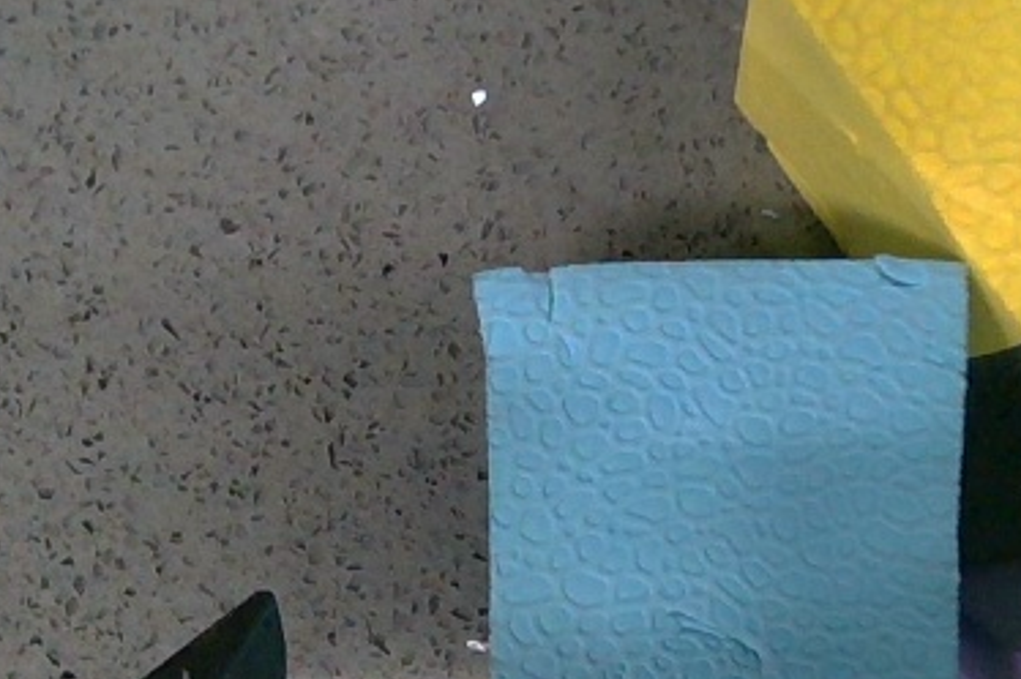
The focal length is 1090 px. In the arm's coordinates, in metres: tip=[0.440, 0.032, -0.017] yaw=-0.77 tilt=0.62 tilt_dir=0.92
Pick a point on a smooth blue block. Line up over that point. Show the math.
Smooth blue block: at (724, 434)
Spot straight below the gripper: (706, 592)
Gap right in the image ~ 0.002 m
Gap up in the image ~ 0.019 m
Image right, in the arm's axes = (cos(yaw), sin(yaw)) = (cos(-0.77), sin(-0.77)) = (0.718, -0.696)
Image up, in the arm's axes = (-sin(yaw), cos(yaw)) = (0.696, 0.718)
Move = gap right * image right + gap up * image up = 0.002 * (0.718, -0.696) + 0.019 * (0.696, 0.718) = (0.015, 0.012) m
New position = tip + move = (0.440, 0.032) + (0.015, 0.012) = (0.455, 0.044) m
Distance to move = sqrt(0.015**2 + 0.012**2) = 0.019 m
Already lined up (within 0.02 m)? 0.019 < 0.02, so yes
